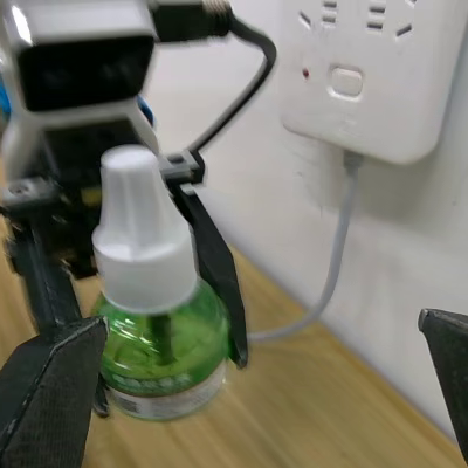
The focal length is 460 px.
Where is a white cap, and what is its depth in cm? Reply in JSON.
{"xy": [142, 240], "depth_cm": 11.9}
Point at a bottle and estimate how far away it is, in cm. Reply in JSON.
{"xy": [165, 353], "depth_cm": 13.5}
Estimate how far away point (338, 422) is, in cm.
32.0
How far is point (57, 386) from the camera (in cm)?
7.5
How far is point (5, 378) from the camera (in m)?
0.071
